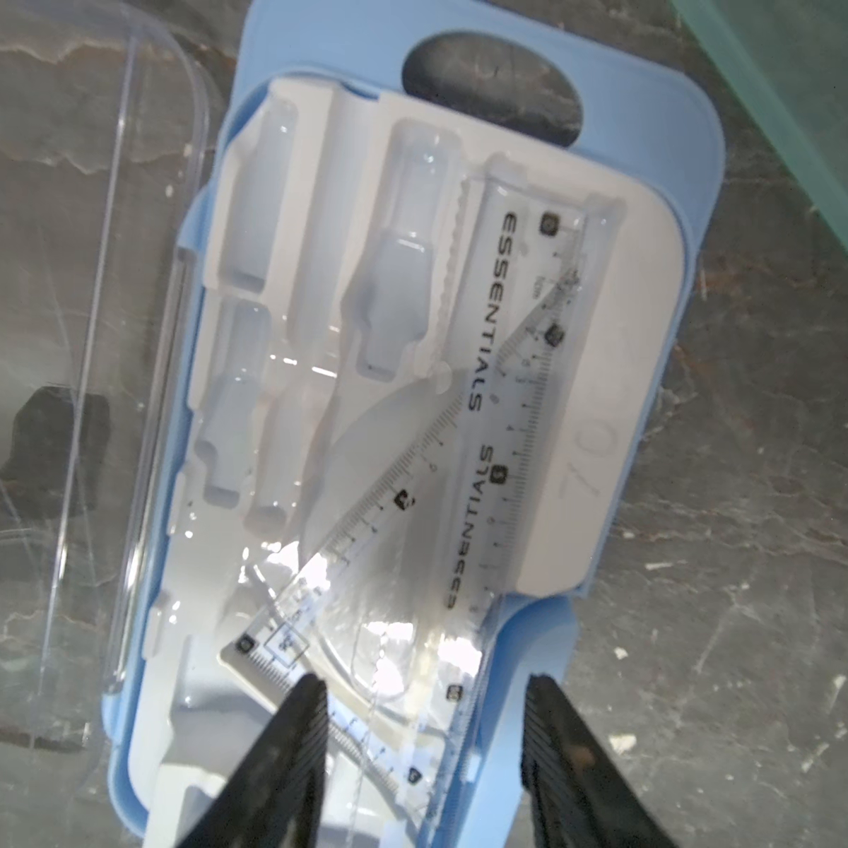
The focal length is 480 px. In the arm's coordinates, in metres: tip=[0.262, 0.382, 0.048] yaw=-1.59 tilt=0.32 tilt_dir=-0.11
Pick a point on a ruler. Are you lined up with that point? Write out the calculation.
Ruler: pixel (403, 678)
Where the gripper would land: (434, 642)
Offset right in the picture ≈ -0.007 m
Offset up in the picture ≈ -0.010 m
Picture right, in the arm's axes = (cos(yaw), sin(yaw)) = (cos(-1.59), sin(-1.59)) = (-0.019, -1.000)
Picture up, in the arm's axes = (-sin(yaw), cos(yaw)) = (1.000, -0.019)
Move = offset right · picture right + offset up · picture up = -0.007 · (-0.019, -1.000) + (-0.010) · (1.000, -0.019) = (-0.010, 0.007) m
Target = tip + move = (0.262, 0.382) + (-0.010, 0.007) = (0.252, 0.389) m
Length of the move = √((-0.010)² + 0.007²) = 0.012 m
Lined up (within 0.02 m)? 0.012 < 0.02, so yes
